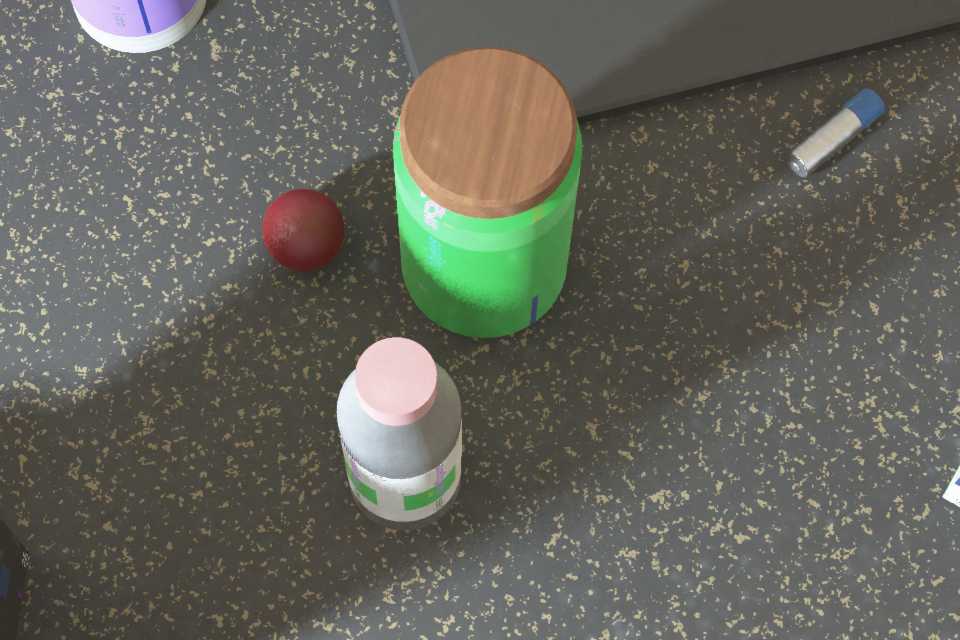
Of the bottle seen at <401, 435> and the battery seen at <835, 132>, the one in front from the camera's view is the bottle.
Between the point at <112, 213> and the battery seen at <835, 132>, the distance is 327 mm.
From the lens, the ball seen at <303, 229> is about 849 mm away.
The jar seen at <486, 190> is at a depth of 739 mm.
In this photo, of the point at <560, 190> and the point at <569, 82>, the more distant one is the point at <569, 82>.
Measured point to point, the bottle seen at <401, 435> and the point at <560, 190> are 112 mm apart.
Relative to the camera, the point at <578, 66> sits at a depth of 903 mm.
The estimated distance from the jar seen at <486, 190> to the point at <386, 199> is 159 mm.
